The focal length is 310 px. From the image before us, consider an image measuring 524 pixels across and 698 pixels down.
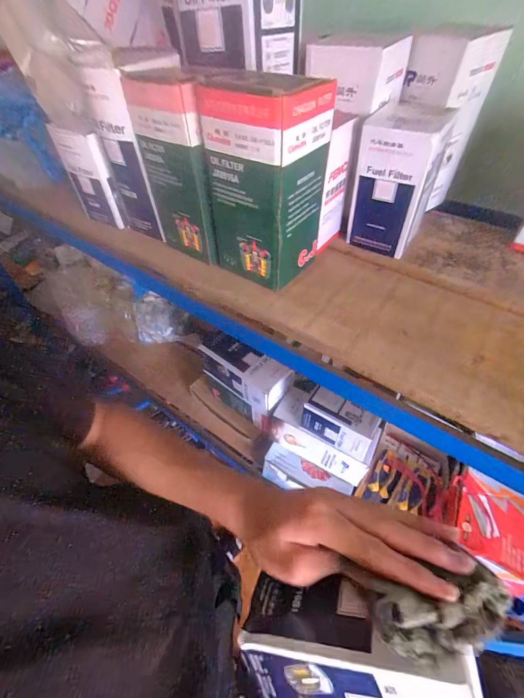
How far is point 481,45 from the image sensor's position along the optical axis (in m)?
0.37

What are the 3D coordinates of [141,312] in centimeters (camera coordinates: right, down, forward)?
(-37.9, -11.4, 97.0)

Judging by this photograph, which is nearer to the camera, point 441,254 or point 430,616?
point 430,616

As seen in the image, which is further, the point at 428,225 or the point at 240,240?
the point at 428,225

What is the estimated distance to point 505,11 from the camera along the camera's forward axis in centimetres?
50.2

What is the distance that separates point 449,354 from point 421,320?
0.182 ft

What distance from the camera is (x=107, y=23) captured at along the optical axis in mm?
534

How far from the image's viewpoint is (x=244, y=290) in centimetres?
40.0

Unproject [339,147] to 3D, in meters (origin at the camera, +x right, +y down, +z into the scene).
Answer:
(0.093, -0.243, 0.372)

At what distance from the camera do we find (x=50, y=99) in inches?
20.46

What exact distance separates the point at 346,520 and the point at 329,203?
1.219ft

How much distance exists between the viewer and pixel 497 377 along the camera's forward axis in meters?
0.31

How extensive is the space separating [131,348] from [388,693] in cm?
104.9

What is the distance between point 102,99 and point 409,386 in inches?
18.36

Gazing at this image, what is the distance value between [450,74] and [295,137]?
27.1 cm

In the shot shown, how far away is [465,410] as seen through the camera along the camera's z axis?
0.28m

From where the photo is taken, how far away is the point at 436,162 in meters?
0.37

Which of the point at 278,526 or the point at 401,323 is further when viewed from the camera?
the point at 401,323

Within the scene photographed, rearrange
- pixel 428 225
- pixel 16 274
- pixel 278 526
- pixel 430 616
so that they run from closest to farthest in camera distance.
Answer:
pixel 430 616
pixel 278 526
pixel 428 225
pixel 16 274

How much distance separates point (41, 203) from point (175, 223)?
361 millimetres

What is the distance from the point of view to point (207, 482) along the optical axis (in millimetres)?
322

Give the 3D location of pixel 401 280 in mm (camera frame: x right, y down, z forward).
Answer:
(190, -93, 420)

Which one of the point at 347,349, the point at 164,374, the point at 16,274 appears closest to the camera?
the point at 347,349
